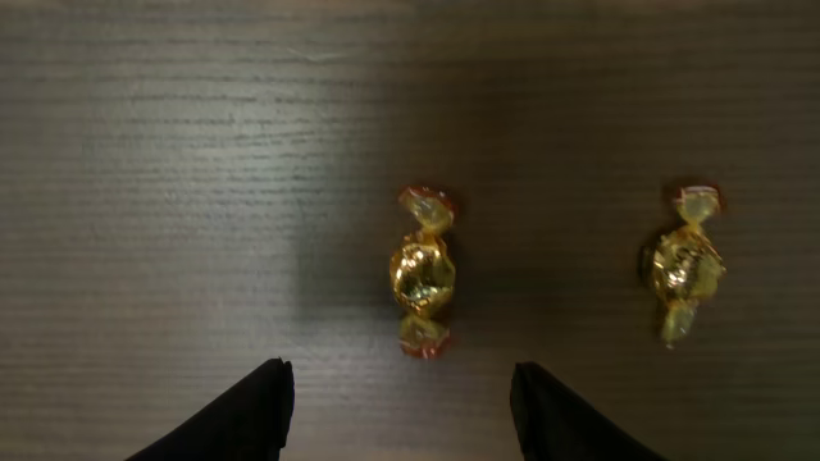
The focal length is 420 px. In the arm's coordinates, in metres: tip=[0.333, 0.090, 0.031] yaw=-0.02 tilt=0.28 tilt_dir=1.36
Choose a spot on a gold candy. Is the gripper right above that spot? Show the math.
Gold candy: pixel (423, 272)
Where the gripper would land: (404, 308)
Error right in the picture ≈ 0.006 m
Error up in the picture ≈ 0.013 m
Picture right, in the arm's axes = (cos(yaw), sin(yaw)) = (cos(-0.02), sin(-0.02)) = (1.000, -0.020)
Picture up, in the arm's axes = (-sin(yaw), cos(yaw)) = (0.020, 1.000)
Move = error right * picture right + error up * picture up = 0.006 * (1.000, -0.020) + 0.013 * (0.020, 1.000) = (0.006, 0.013) m
New position = tip + move = (0.333, 0.090) + (0.006, 0.013) = (0.339, 0.103) m
Length of the move = sqrt(0.006^2 + 0.013^2) = 0.014 m
Lined up (within 0.02 m)? 0.014 < 0.02, so yes
